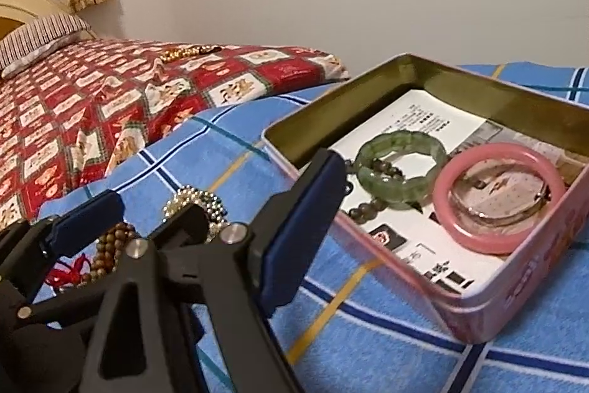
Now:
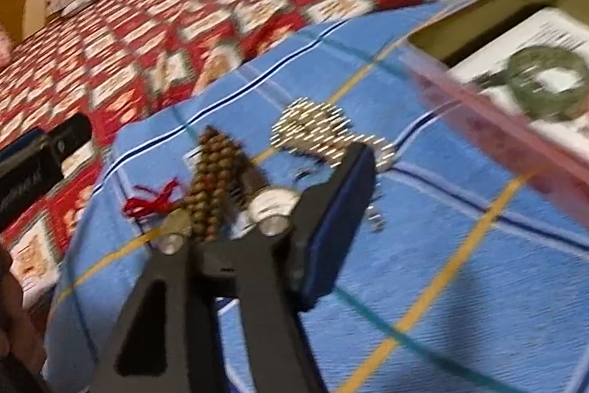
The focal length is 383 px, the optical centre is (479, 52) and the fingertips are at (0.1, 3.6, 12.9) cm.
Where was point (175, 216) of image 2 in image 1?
[84, 286]
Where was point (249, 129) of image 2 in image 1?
[145, 213]
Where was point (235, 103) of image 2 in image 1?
[135, 187]
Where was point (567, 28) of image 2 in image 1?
[433, 109]
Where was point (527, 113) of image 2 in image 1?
[376, 202]
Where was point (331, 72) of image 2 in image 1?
[215, 159]
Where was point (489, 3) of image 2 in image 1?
[357, 87]
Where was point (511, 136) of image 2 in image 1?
[342, 231]
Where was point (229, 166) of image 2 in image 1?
[122, 247]
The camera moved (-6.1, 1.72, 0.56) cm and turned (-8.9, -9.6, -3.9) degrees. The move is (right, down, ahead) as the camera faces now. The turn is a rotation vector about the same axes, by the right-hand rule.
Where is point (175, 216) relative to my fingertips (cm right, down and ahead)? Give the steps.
In image 1: (84, 286)
Lens distortion: too large to triangulate
Depth ~ 15.1 cm
Right of the camera ~ -17.3 cm
Down from the camera ~ 9.4 cm
From the fingertips = (right, down, depth) - fingertips = (-17.3, 9.4, 15.1) - (0.1, 3.6, 12.9) = (-17.4, 5.8, 2.2) cm
Would closing now pinch that exact spot? no
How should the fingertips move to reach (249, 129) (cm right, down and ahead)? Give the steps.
In image 1: (145, 213)
Lens distortion: too large to triangulate
Depth ~ 24.9 cm
Right of the camera ~ -17.4 cm
Down from the camera ~ 5.9 cm
From the fingertips = (right, down, depth) - fingertips = (-17.4, 5.9, 24.9) - (0.1, 3.6, 12.9) = (-17.5, 2.3, 12.0) cm
Would closing now pinch that exact spot? no
